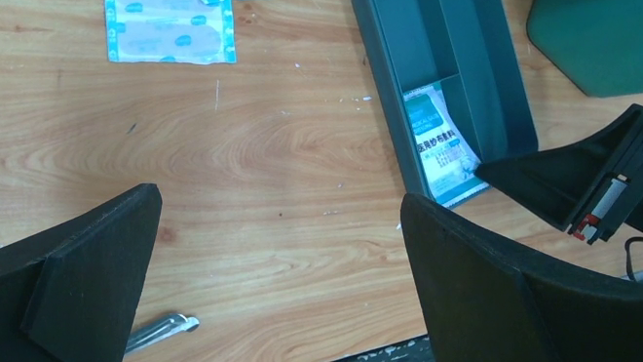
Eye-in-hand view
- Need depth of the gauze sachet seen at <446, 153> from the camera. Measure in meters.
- around 0.367 m
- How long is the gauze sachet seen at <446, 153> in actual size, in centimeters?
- around 10.5 cm
